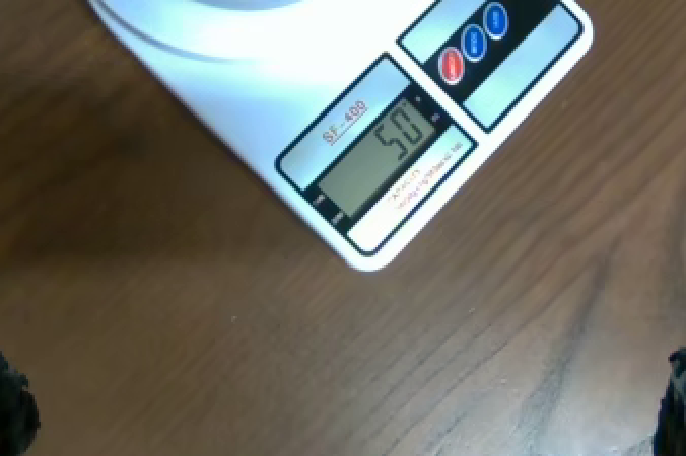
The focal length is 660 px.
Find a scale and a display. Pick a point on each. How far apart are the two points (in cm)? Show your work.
Scale: pixel (366, 88), depth: about 27.2 cm
Display: pixel (388, 148), depth: about 27.1 cm
Difference across the image: about 2.7 cm
Depth difference = 27.2 - 27.1 = 0.1 cm
Total distance = sqrt(difference across the image^2 + depth difference^2) = sqrt(2.7^2 + 0.1^2) = 2.7 cm
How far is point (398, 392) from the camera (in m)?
0.269
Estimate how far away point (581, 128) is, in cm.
29.6
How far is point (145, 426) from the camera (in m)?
0.262
